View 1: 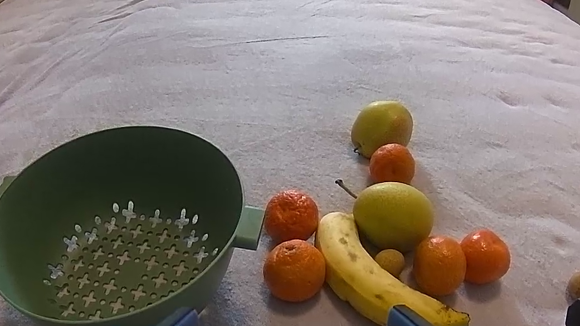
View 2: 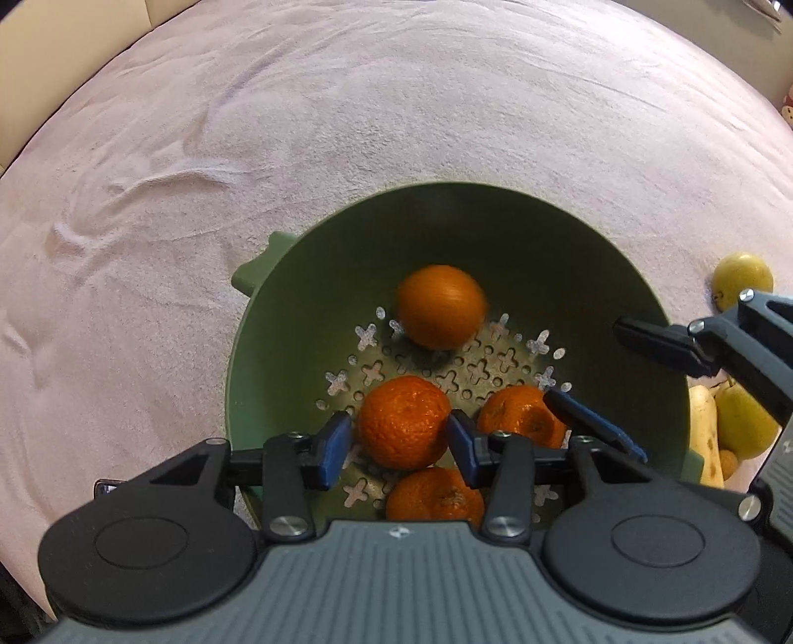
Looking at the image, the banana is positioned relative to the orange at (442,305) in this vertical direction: down.
